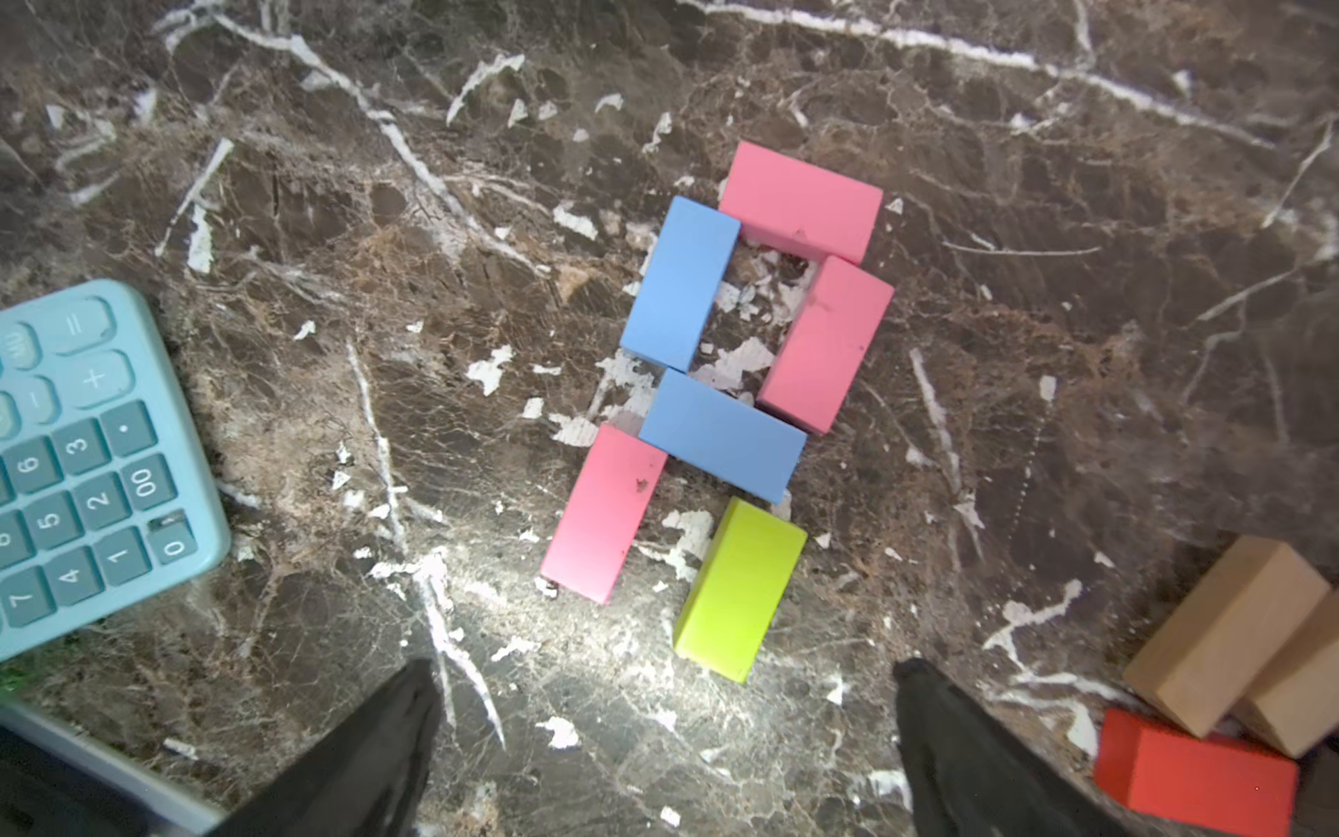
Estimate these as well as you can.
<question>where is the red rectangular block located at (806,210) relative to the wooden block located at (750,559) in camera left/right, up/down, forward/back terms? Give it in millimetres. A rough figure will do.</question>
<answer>Right 23 mm / up 127 mm / forward 4 mm</answer>
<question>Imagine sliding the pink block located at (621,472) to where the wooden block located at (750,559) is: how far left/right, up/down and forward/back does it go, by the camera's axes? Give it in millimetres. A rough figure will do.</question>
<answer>Right 50 mm / down 31 mm / back 2 mm</answer>
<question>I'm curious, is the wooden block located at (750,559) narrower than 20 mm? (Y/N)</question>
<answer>N</answer>
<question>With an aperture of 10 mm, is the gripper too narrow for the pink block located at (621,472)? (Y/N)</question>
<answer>Y</answer>
